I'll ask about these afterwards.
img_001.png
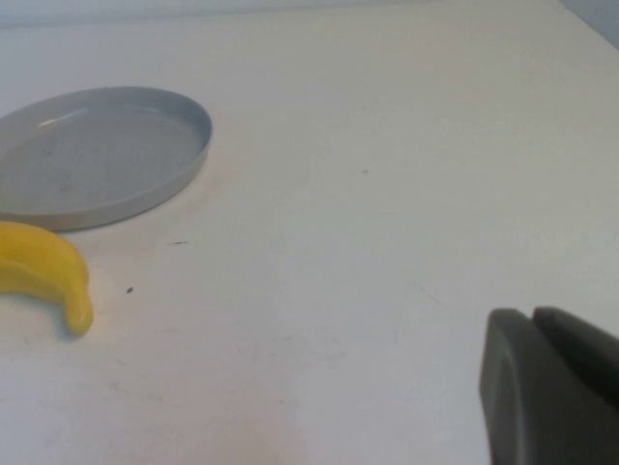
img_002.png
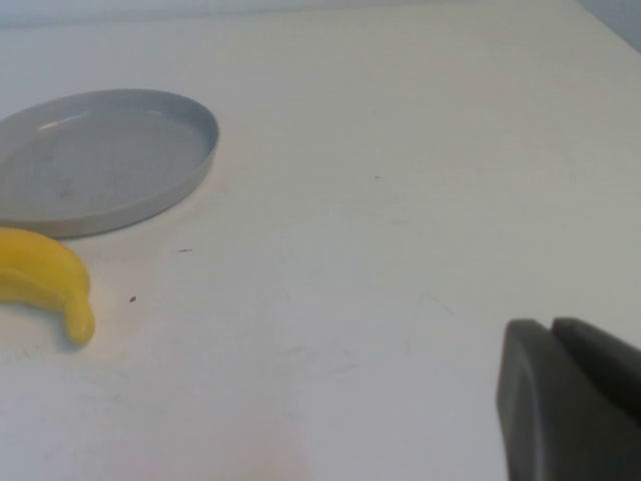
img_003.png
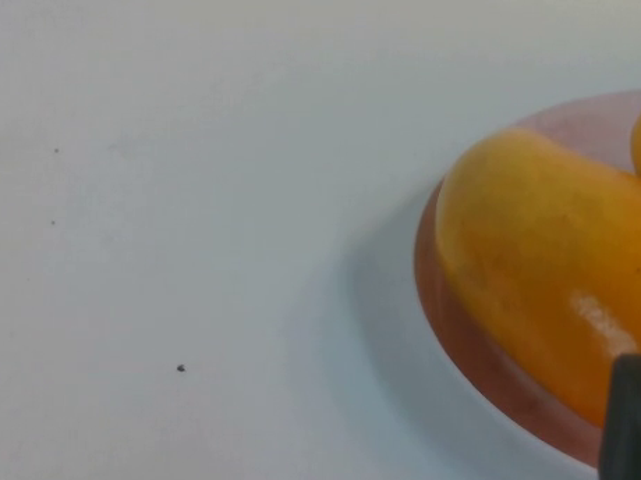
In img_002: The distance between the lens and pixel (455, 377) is 29.7 centimeters.
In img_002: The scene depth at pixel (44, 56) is 67.5 centimeters.
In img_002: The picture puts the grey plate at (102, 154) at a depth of 47.7 centimeters.
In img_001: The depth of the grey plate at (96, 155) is 47.1 centimeters.
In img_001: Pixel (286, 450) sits 26.2 centimeters from the camera.
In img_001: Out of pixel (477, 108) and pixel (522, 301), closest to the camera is pixel (522, 301).
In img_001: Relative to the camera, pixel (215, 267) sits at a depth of 36.4 centimeters.
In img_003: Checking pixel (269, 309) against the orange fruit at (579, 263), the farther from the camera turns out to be pixel (269, 309).
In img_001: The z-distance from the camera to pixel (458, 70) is 59.3 centimeters.
